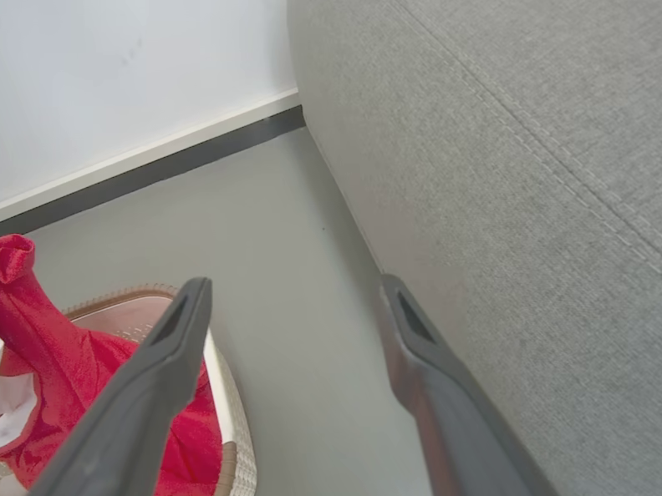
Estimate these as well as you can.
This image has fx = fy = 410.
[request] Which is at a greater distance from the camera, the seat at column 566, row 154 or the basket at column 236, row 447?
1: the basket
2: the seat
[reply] 1
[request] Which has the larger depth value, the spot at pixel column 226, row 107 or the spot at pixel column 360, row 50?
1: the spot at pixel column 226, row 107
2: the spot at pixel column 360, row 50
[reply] 1
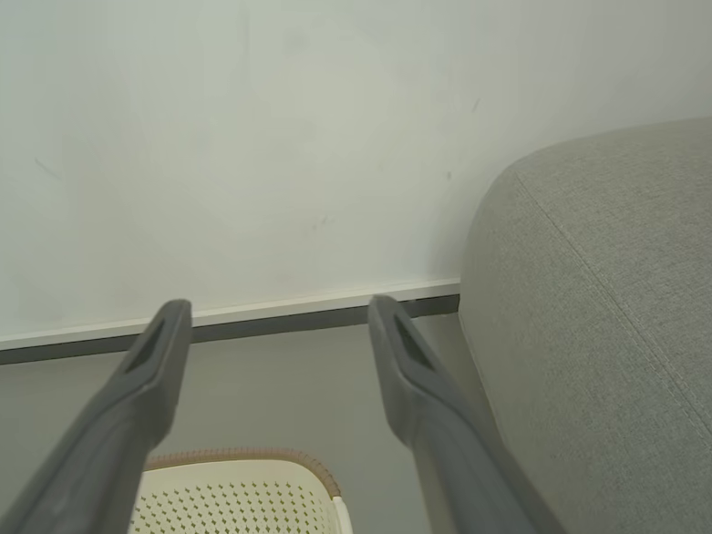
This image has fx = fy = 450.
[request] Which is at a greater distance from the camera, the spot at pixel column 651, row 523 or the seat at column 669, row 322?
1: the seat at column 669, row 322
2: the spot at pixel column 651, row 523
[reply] 1
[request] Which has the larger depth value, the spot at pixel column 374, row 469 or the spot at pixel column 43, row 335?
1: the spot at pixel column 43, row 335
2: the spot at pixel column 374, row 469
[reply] 1
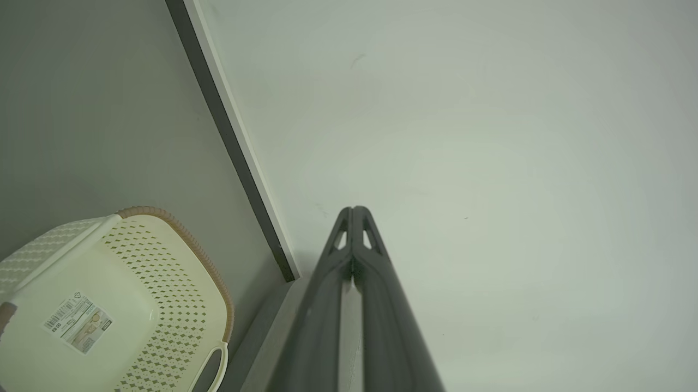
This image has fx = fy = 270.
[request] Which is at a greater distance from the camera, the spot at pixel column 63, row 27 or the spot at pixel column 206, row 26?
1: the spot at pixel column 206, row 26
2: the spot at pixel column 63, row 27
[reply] 1
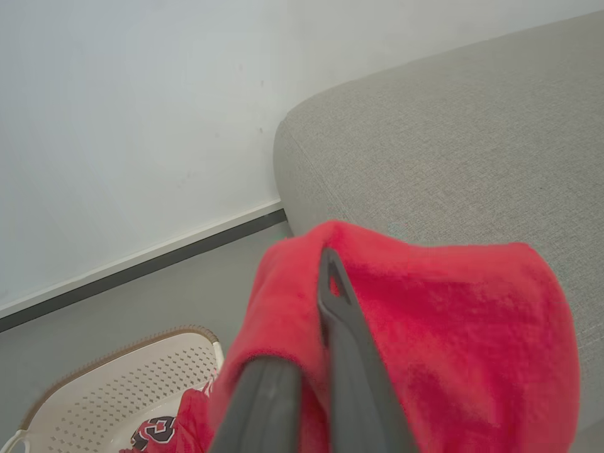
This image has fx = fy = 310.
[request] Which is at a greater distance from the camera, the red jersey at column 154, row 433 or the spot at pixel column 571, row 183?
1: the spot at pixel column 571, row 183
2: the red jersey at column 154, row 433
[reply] 2
